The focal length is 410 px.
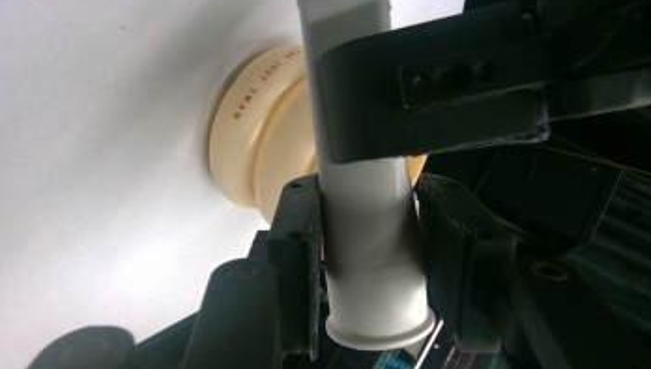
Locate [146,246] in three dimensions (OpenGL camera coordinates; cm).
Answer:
(-9.6, -3.3, -22.1)

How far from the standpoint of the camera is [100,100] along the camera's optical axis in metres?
0.157

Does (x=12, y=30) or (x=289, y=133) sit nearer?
(x=12, y=30)

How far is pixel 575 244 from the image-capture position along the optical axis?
61.60 inches

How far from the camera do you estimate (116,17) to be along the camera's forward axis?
0.148 m

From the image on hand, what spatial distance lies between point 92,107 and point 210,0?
0.068 meters

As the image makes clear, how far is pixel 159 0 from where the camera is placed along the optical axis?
0.520 ft

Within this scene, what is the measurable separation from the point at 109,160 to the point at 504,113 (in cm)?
16.1

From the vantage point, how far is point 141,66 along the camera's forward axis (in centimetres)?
16.5

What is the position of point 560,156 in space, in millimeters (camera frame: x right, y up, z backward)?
(911, 109, -1551)

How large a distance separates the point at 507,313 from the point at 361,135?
37 millimetres

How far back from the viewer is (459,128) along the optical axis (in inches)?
2.43

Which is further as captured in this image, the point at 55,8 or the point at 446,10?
the point at 446,10

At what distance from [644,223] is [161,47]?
9.278ft

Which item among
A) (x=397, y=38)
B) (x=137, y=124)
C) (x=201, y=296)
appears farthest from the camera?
(x=201, y=296)

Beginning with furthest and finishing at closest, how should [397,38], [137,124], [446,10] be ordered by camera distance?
1. [446,10]
2. [137,124]
3. [397,38]

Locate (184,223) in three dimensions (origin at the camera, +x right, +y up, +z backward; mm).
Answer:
(-82, -23, -239)

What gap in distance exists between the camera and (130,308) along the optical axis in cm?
23.3

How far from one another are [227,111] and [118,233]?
3.12 inches

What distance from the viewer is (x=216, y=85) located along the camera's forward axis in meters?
0.208

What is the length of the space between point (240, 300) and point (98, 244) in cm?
16.1

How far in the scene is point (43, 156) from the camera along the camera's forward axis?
149mm

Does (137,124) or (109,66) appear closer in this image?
(109,66)
